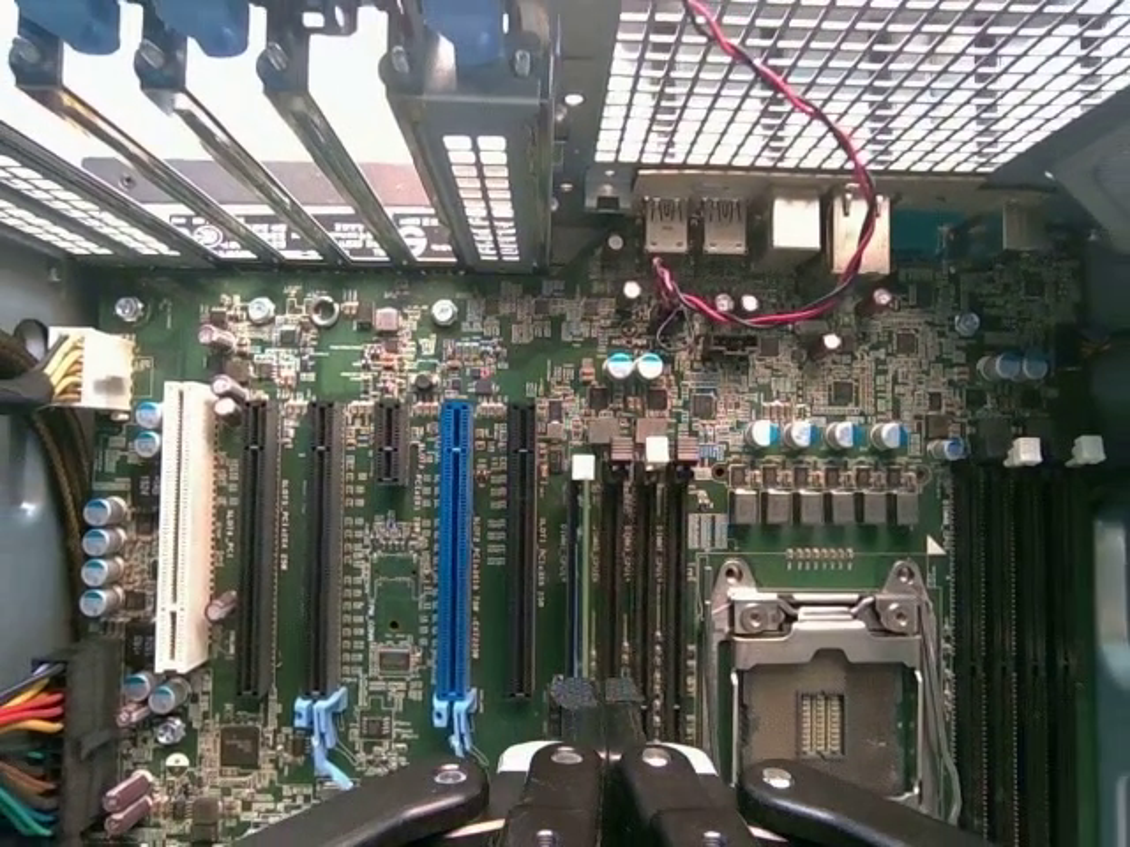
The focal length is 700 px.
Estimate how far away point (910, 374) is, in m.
0.228
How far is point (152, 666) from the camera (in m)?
0.211
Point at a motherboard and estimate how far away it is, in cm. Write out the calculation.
Position in the image: (429, 498)
Edges: (90, 547), (968, 522)
Apparent size = √((968 − 90)² + (547 − 522)²) = 878 px
True size ≈ 27.6 cm
Depth = focal length × true size / apparent size = 700 × 27.6 / 878 = 22.0 cm
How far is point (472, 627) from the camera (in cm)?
22.0
